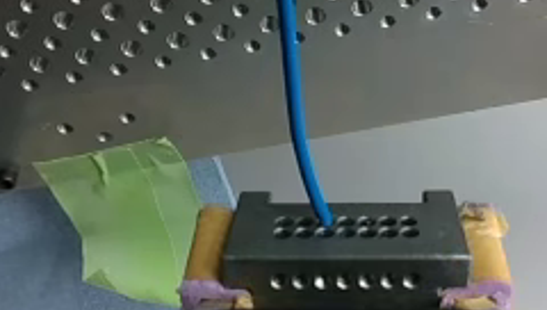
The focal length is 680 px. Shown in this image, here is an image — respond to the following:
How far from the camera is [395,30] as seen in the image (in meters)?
0.294

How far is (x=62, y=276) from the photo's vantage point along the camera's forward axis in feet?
1.454

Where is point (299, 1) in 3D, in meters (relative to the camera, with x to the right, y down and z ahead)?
(0.011, -0.064, 0.281)

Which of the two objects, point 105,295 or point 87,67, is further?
point 105,295

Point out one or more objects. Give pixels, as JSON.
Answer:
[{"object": "cable", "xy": [290, 10]}, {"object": "black connector block", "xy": [345, 251]}]

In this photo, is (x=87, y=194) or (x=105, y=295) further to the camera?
(x=105, y=295)

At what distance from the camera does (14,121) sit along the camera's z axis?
331mm

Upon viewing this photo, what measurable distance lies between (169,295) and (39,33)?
0.159m

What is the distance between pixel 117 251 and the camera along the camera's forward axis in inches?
15.21

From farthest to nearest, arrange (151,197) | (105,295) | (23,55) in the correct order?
(105,295) → (151,197) → (23,55)

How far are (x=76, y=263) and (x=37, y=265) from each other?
0.073 ft

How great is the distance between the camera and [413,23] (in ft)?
0.957

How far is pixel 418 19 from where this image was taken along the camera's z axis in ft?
0.951

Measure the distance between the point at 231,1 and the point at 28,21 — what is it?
0.082 m

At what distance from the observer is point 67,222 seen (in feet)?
1.341

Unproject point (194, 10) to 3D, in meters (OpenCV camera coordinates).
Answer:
(-0.032, -0.059, 0.284)

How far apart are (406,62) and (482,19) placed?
0.127 feet

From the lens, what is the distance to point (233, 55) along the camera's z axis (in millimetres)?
303
